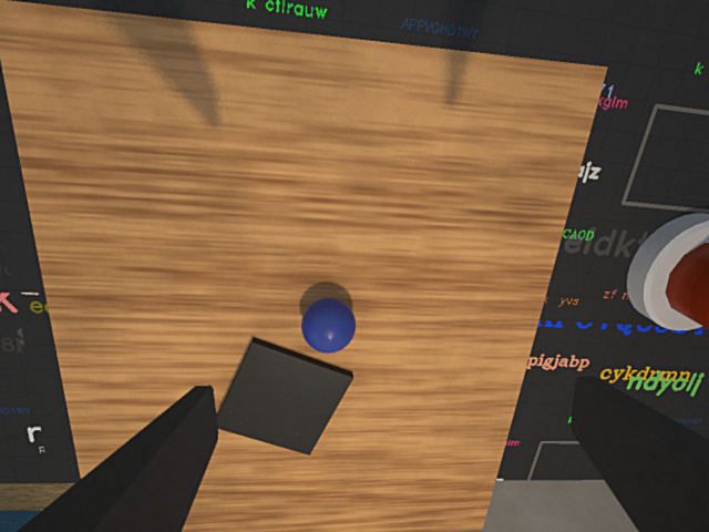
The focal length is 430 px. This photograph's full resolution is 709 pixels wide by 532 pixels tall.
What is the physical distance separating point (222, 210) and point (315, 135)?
7.7 centimetres

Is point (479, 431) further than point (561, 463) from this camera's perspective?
No

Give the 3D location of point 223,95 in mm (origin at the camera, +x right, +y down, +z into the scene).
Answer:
(-78, -101, 253)

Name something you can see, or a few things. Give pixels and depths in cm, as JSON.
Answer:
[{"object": "ball", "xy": [328, 325], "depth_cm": 27.7}, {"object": "tile", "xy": [283, 397], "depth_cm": 32.7}]

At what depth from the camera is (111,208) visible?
270 millimetres

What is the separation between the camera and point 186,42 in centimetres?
24.1

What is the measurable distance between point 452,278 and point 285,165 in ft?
0.474

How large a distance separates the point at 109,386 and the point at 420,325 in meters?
0.237

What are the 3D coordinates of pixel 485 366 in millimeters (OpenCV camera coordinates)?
(107, 82, 347)

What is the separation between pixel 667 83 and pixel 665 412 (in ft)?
0.944

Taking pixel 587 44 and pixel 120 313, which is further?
pixel 120 313

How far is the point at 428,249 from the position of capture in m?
0.304

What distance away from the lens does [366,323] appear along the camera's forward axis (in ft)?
1.052

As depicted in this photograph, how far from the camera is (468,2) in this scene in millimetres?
250

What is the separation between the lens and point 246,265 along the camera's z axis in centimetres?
29.4

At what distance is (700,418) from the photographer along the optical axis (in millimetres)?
397

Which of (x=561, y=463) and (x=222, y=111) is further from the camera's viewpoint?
(x=561, y=463)

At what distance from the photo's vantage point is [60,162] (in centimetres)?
25.7
